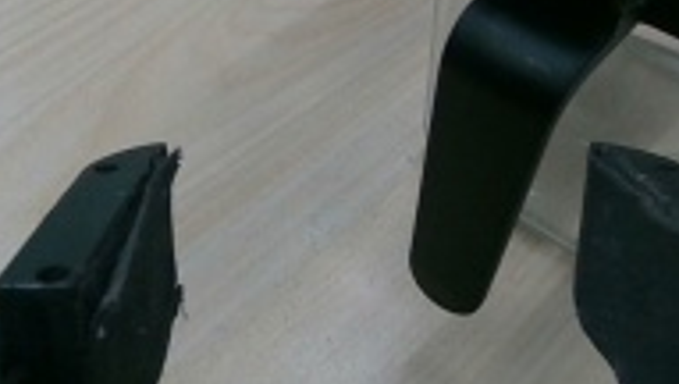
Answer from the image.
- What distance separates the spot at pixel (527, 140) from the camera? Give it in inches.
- Roughly 4.3 in
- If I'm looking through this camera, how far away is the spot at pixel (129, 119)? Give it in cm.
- Roughly 19.5 cm
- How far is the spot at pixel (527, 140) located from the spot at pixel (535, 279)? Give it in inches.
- Roughly 2.5 in
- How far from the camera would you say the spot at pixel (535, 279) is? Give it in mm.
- Roughly 166 mm
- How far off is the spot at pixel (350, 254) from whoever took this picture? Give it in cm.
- Roughly 17.0 cm
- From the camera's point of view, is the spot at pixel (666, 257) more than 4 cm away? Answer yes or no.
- Yes
